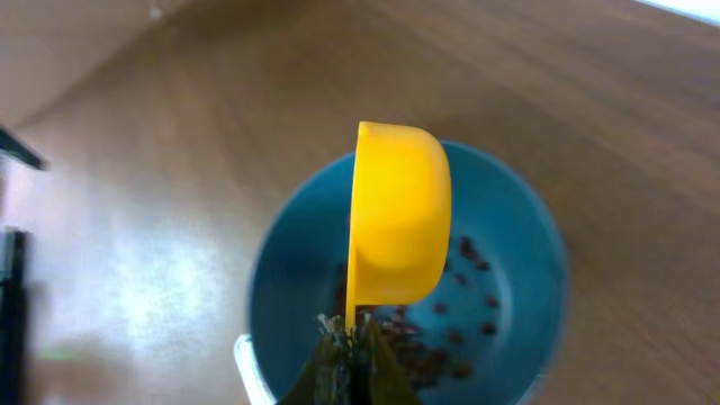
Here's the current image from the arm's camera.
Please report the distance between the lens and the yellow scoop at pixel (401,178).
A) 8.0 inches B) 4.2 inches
B
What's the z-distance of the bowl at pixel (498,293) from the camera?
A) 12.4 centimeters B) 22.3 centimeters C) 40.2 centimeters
B
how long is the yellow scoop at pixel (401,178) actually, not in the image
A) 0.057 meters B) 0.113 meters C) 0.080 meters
A
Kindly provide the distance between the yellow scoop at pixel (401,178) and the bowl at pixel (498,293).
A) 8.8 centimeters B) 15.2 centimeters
B
